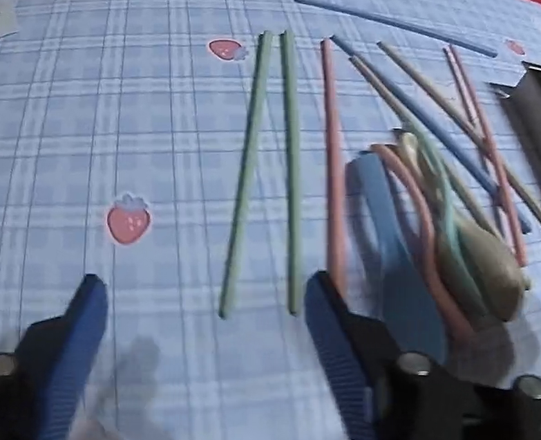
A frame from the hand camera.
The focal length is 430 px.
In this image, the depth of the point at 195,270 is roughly 22.6 cm.
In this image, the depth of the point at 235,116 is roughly 27.9 cm.
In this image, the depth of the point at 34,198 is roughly 22.2 cm.
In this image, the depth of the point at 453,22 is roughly 40.7 cm.
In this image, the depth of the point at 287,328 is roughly 22.2 cm.
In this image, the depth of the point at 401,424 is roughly 7.2 cm.
